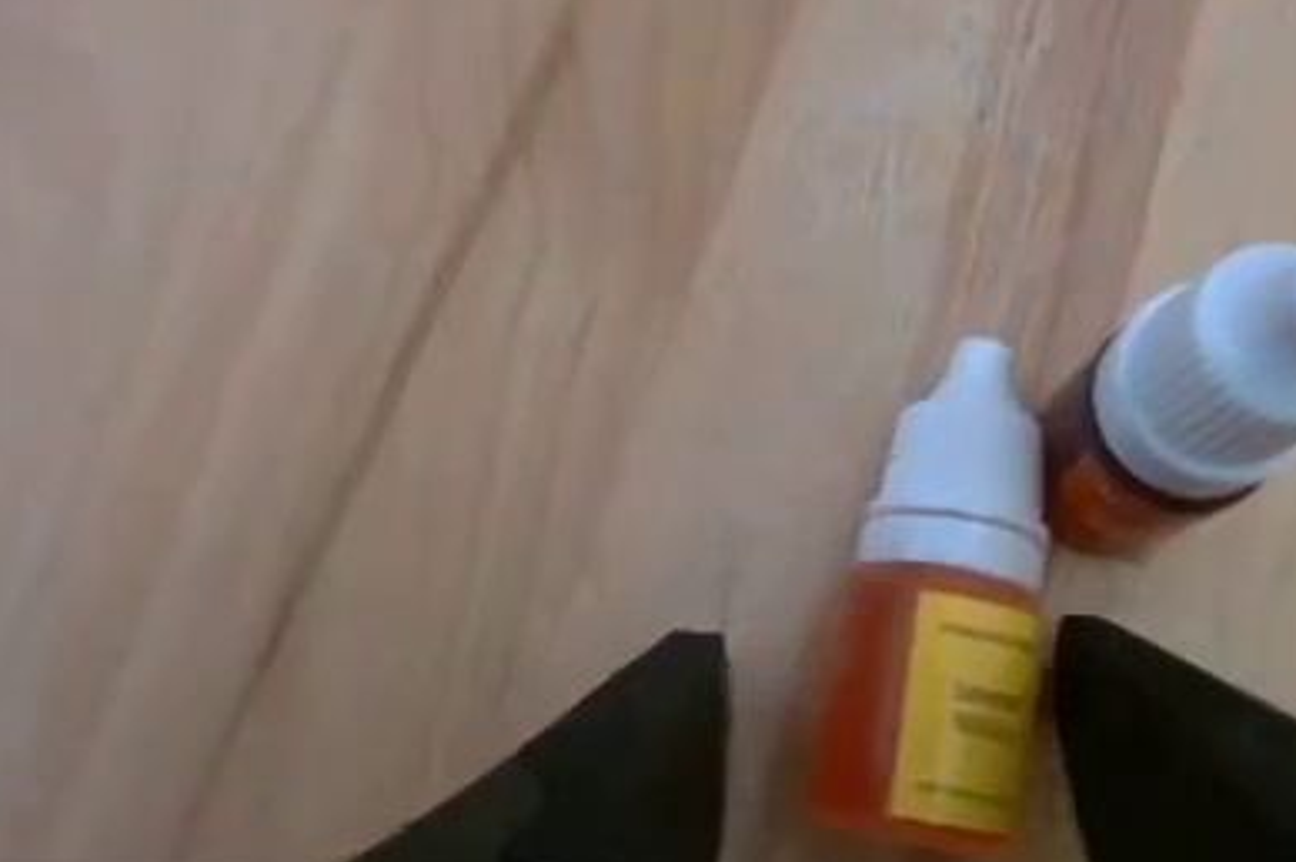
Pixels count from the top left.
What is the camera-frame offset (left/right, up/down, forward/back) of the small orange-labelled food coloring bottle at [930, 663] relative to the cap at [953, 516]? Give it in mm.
left by 3 millimetres, down by 13 millimetres, back by 4 millimetres
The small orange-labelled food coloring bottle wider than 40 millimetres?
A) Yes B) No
B
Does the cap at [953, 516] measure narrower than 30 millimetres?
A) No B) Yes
B
